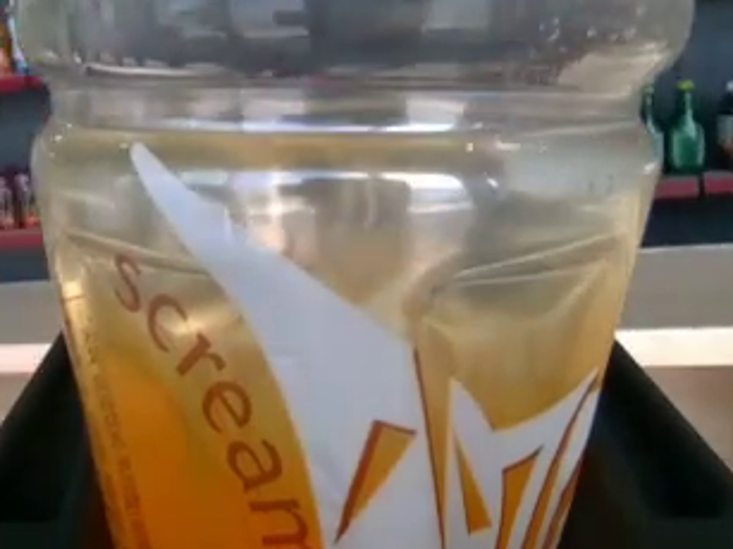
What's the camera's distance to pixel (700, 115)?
Around 1722 mm.
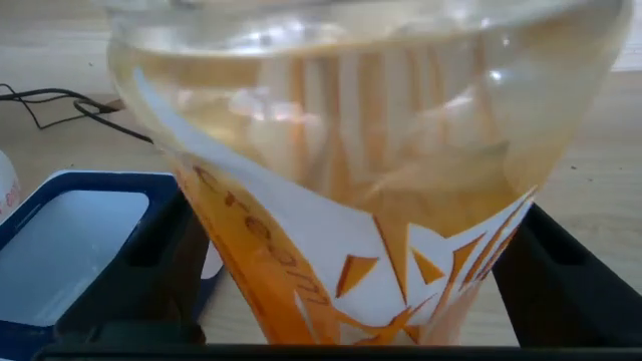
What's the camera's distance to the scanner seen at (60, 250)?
Around 143 mm.
